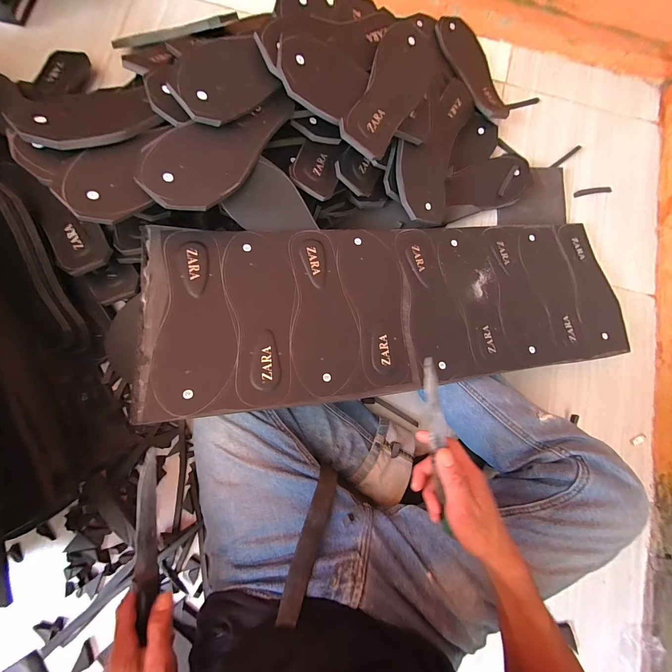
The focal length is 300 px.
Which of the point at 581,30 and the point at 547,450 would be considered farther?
the point at 581,30

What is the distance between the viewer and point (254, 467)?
0.388 metres

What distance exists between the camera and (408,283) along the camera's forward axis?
47.7 cm

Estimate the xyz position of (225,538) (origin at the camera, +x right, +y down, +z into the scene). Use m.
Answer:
(-0.140, 0.256, 0.379)

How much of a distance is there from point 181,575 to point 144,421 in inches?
12.67

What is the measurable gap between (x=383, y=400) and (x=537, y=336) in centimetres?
28.1

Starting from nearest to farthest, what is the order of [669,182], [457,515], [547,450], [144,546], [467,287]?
[457,515] < [144,546] < [547,450] < [467,287] < [669,182]

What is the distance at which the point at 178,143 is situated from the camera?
0.388m

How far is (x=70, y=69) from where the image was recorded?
1.761 feet

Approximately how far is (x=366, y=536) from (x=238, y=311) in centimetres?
34.2

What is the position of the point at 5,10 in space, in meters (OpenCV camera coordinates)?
(-0.612, -0.603, 0.552)

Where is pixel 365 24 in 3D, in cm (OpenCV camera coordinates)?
(4.8, -50.3, 48.1)

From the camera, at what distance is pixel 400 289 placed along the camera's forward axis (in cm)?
47.2

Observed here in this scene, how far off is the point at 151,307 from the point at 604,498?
0.596 meters

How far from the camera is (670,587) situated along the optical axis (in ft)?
1.648

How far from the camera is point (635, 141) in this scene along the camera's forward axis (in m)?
0.656

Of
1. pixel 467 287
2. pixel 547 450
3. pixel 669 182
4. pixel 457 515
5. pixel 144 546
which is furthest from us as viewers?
pixel 669 182

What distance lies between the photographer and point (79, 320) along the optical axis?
0.469 m

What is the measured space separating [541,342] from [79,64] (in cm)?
95.4

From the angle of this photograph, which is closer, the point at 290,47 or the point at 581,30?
the point at 290,47

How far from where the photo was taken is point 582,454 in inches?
14.69

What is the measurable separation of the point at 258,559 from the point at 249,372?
23.3 centimetres

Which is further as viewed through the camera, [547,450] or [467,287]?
[467,287]
